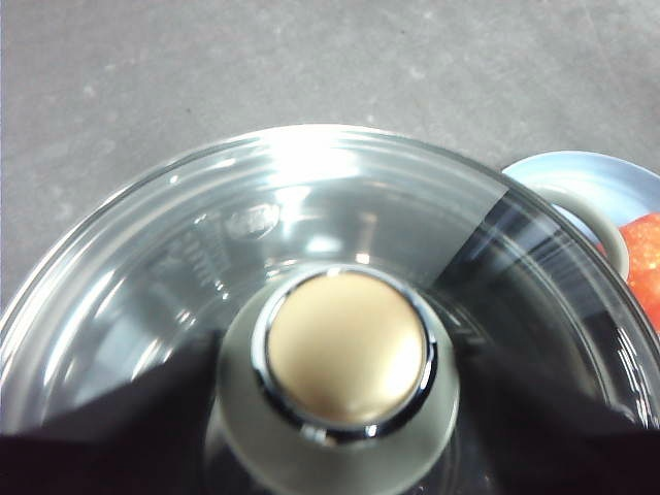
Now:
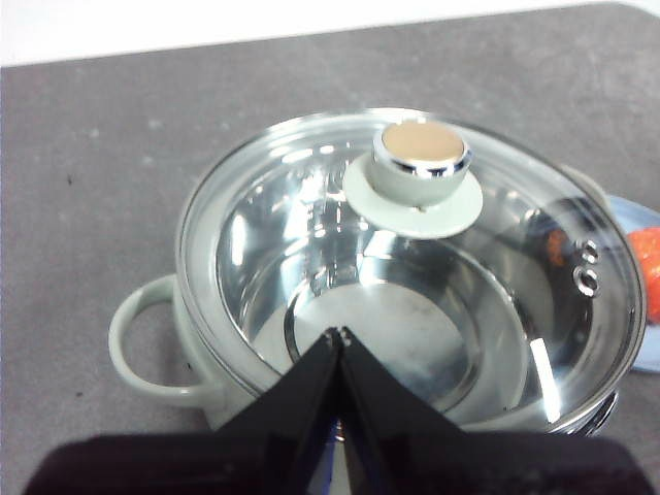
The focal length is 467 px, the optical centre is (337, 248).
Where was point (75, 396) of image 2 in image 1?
out of view
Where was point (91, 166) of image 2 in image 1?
out of view
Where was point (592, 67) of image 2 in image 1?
out of view
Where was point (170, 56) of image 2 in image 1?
out of view
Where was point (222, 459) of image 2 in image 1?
on the gripper
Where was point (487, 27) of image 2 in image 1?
out of view
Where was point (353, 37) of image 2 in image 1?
out of view
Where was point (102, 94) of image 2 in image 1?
out of view
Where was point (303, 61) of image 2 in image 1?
out of view
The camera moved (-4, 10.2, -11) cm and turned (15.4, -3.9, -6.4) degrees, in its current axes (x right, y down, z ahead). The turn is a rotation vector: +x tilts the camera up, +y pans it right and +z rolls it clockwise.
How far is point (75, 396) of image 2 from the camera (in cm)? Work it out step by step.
Match in image 1: out of view, so can't triangulate
Estimated depth ≈ 32.3 cm
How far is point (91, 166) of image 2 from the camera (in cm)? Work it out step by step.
Match in image 1: out of view, so can't triangulate
Estimated depth ≈ 49.4 cm
